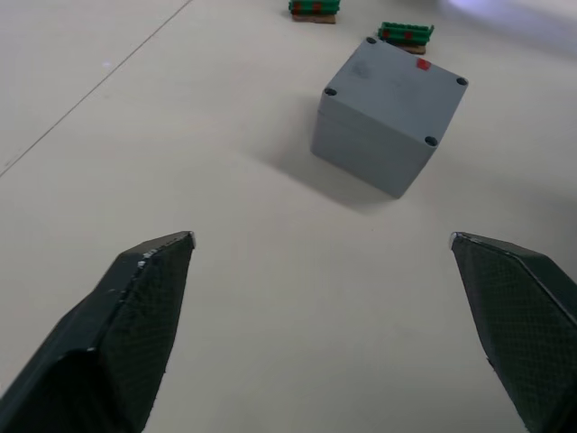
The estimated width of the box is 8 cm.
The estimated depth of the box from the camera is 22 cm.
